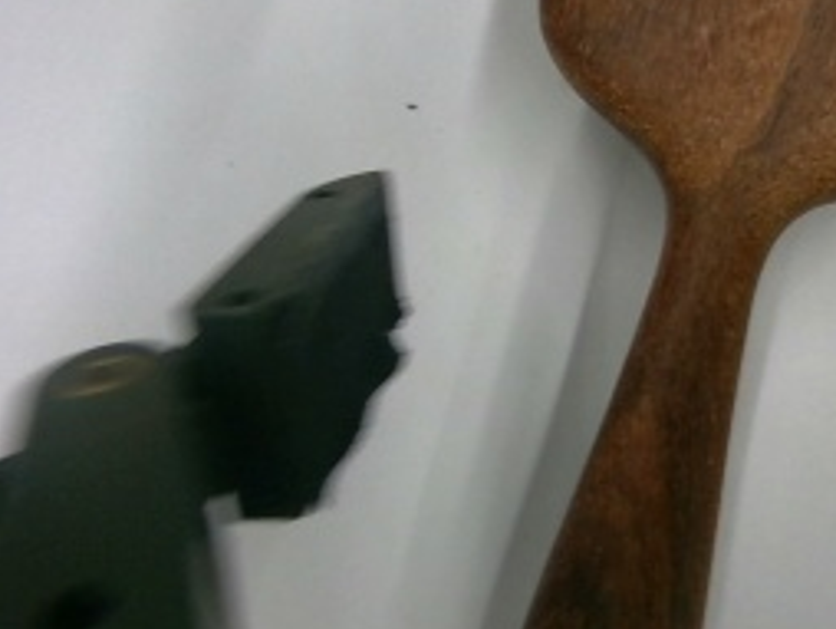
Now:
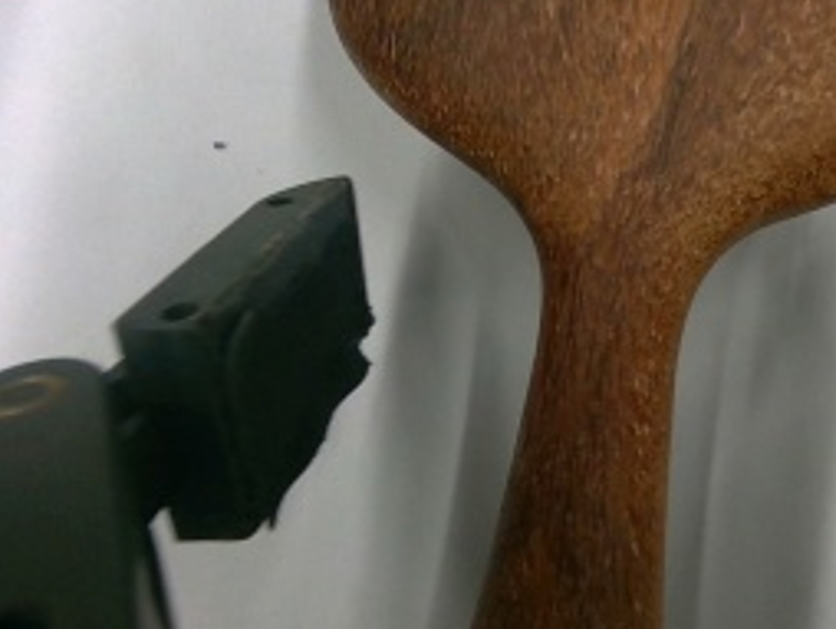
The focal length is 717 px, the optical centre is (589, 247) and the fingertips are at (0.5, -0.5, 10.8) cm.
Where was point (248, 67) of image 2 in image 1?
[440, 51]
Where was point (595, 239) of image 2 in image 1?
[714, 192]
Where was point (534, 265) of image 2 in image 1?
[661, 211]
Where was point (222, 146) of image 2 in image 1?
[413, 107]
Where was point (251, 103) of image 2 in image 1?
[438, 79]
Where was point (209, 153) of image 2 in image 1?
[402, 111]
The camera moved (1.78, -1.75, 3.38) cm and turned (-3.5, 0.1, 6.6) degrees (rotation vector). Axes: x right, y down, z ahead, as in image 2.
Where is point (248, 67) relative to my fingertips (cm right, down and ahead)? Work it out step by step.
In image 1: (440, 51)
Lens distortion: small
Corrected for the turn = (440, 51) rotated by (3.5, -0.1, -6.6) degrees = (411, 22)
Shift in x = 411 - 248 = 163 px
Pixels from centre = 411 - 589 = -178 px
Depth = (focal length * move right - pixels from centre * move ahead) / shift = (717 * 1.78 - (-178) * 3.38) / 163 = (1276.26 - (-601.64)) / 163 = 1877.9 / 163 = 11.5 cm
Right of the camera = (x - centre x) * depth / focal length = (248 - 589) * 11.5 / 717 = -5.5 cm
Down from the camera = (y - centre y) * depth / focal length = (67 - 247) * 11.5 / 717 = -2.9 cm
Offset = (right, down, depth) - fingertips = (-5.5, -2.9, 11.5) - (0.5, -0.5, 10.8) = (-6.0, -2.4, 0.7) cm
Would the fingertips close on that exact spot? no
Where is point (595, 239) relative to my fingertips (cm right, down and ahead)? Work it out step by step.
In image 1: (714, 192)
Lens distortion: small
Corrected for the turn = (714, 192) rotated by (3.5, -0.1, -6.6) degrees = (704, 134)
Shift in x = 704 - 595 = 109 px
Pixels from centre = 704 - 589 = 115 px
Depth = (focal length * move right - pixels from centre * move ahead) / shift = (717 * 1.78 - 115 * 3.38) / 109 = (1276.26 - 388.7) / 109 = 887.56 / 109 = 8.1 cm
Right of the camera = (x - centre x) * depth / focal length = (595 - 589) * 8.1 / 717 = 0.1 cm
Down from the camera = (y - centre y) * depth / focal length = (239 - 247) * 8.1 / 717 = -0.1 cm
Offset = (right, down, depth) - fingertips = (0.1, -0.1, 8.1) - (0.5, -0.5, 10.8) = (-0.4, 0.4, -2.7) cm
Would the fingertips close on that exact spot? maybe
